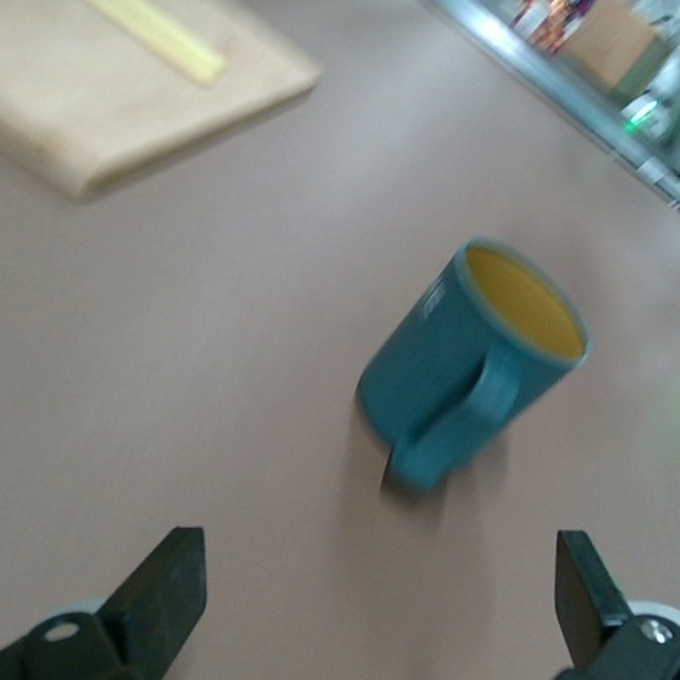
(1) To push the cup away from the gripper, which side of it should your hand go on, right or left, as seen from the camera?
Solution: left
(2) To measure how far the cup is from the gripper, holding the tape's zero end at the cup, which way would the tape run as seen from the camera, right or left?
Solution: left
